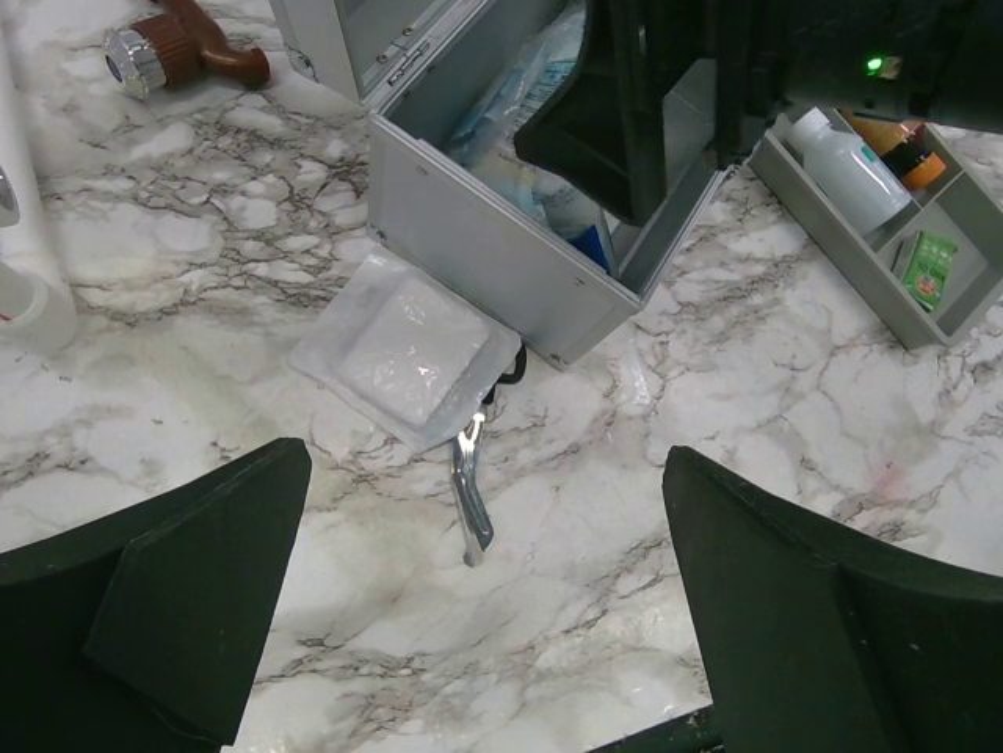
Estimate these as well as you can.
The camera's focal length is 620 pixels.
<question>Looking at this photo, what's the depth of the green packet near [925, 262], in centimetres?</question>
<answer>46.8 centimetres</answer>
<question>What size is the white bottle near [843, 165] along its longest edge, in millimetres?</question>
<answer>99 millimetres</answer>
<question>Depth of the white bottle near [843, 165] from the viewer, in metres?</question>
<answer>0.449 metres</answer>
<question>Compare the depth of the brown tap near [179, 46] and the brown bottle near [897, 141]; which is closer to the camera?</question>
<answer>The brown tap</answer>
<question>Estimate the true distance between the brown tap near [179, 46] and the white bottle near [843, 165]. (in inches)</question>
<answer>18.0 inches</answer>
